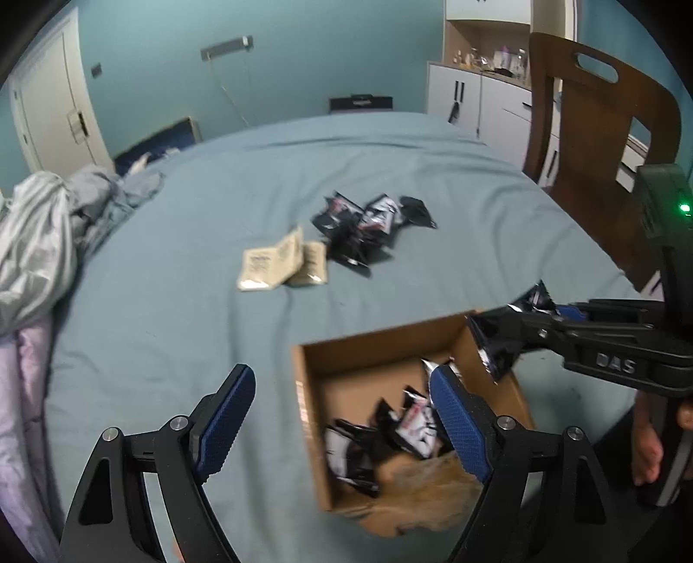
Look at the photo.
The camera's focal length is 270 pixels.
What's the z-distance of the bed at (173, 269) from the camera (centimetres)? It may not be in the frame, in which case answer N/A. 36.4 centimeters
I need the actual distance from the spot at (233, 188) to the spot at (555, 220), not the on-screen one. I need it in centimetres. 69.8 centimeters
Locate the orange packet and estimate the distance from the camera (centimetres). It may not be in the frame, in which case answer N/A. N/A
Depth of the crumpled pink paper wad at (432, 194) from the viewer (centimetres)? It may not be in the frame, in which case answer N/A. N/A
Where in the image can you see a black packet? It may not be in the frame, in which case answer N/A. (498, 342)
